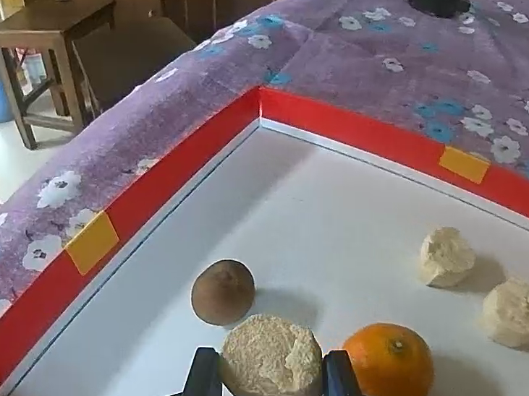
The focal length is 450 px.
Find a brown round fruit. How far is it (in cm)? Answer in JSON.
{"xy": [222, 289], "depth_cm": 16.2}
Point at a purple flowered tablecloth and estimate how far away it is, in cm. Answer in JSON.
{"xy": [419, 76], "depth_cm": 31.5}
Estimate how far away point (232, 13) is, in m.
1.345
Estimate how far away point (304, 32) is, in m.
0.338
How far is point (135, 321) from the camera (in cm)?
17.3
